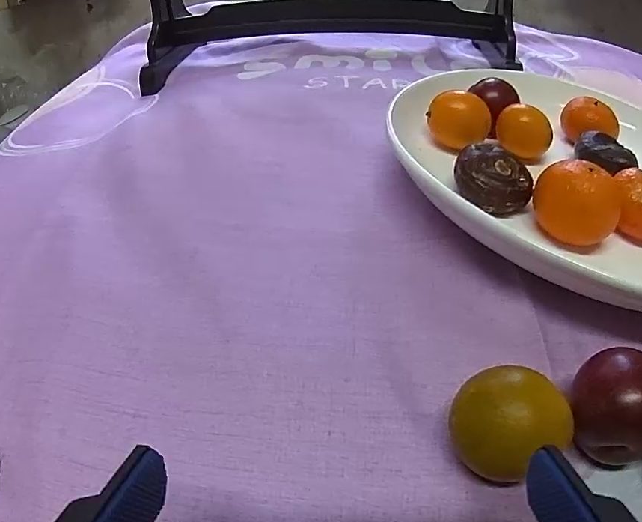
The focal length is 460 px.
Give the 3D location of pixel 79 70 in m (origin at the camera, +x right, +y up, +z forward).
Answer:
(-0.658, 0.544, 1.065)

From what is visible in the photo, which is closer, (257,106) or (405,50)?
(257,106)

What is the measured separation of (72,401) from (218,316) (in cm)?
7.3

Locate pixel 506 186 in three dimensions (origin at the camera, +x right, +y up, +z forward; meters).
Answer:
(0.092, 0.039, 0.216)

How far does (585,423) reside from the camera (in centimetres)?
12.7

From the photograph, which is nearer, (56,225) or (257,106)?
(56,225)

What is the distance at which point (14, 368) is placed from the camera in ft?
0.573

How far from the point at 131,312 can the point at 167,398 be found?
51mm

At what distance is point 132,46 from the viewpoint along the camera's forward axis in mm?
525

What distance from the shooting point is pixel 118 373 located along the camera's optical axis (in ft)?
0.567

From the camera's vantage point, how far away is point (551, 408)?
0.123 m

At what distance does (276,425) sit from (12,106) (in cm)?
140.2

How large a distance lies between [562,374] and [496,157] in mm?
117

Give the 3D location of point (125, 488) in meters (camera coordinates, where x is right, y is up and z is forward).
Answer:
(-0.044, -0.049, 0.086)

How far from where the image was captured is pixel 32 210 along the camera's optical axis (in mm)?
259

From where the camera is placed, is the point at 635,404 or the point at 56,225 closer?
the point at 635,404

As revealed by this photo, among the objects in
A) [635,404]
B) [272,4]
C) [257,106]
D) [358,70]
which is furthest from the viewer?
[272,4]

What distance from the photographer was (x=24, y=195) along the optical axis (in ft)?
0.895

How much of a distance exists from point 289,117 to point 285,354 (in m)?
0.200

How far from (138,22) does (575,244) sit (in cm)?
117.0

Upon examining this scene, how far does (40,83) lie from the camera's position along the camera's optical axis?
1.086 m

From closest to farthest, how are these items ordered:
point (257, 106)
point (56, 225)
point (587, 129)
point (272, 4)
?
point (56, 225)
point (587, 129)
point (257, 106)
point (272, 4)

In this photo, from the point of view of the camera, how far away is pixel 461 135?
266mm
